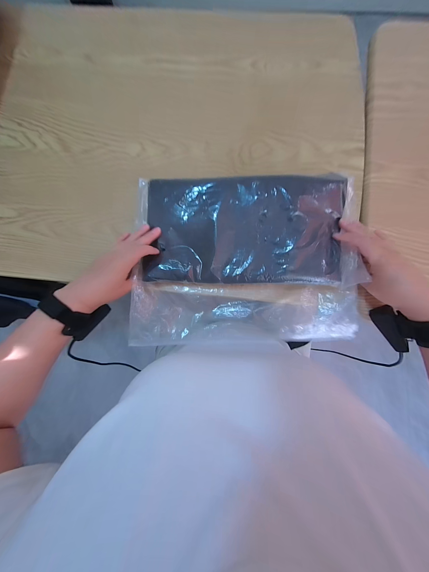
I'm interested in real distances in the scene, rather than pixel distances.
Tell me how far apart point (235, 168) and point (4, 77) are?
0.539m

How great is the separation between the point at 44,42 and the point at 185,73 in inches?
12.74

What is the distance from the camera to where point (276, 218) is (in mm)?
303

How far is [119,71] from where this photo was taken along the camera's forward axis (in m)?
0.406

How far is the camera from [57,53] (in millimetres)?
421

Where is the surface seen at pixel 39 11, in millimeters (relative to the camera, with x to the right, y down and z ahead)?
(-388, -611, 442)

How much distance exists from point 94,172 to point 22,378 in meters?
0.369

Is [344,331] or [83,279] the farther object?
[344,331]

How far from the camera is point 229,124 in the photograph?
0.383 metres

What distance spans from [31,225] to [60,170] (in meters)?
0.128

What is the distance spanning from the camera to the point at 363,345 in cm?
43.5

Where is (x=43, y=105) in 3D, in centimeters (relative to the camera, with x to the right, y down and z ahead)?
(-35.2, -37.1, 40.8)

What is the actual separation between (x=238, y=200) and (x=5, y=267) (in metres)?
0.461

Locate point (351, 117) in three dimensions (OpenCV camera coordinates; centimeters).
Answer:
(26.3, -32.2, 38.0)

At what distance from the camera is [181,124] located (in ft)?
1.267

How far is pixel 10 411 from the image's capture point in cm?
23.9

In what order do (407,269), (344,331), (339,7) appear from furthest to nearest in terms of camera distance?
(339,7), (344,331), (407,269)

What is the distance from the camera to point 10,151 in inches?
15.56

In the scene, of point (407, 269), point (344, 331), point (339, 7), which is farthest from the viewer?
point (339, 7)

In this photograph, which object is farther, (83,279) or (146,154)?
(146,154)

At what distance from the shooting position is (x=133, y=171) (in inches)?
15.45

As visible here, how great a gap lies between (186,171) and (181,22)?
320 millimetres
